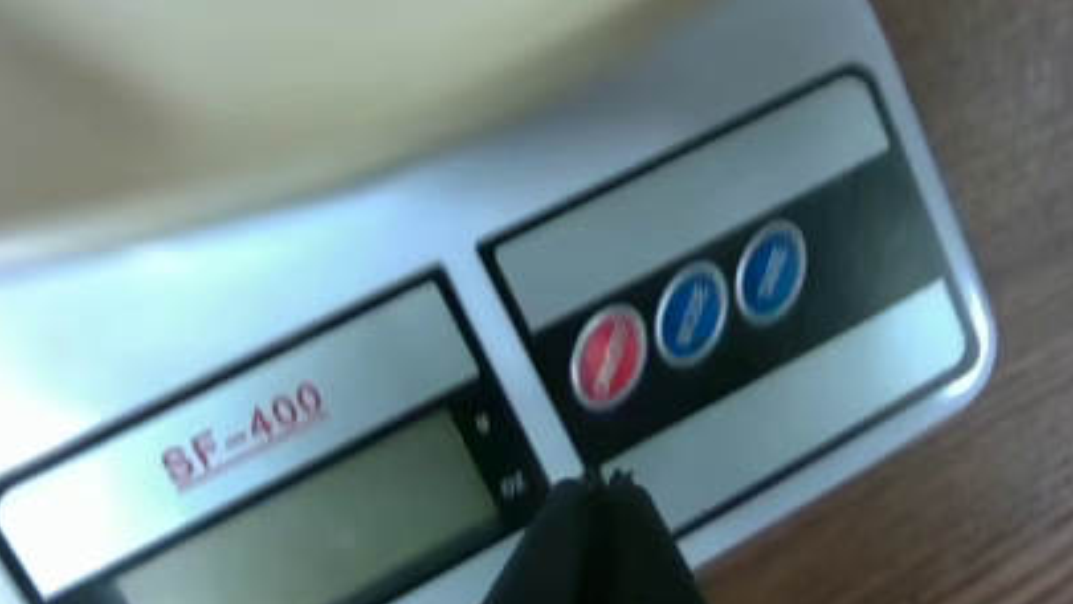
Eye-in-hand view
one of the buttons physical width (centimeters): 1.1
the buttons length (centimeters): 1.6
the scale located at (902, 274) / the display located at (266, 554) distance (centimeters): 10.5
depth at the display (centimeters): 12.0
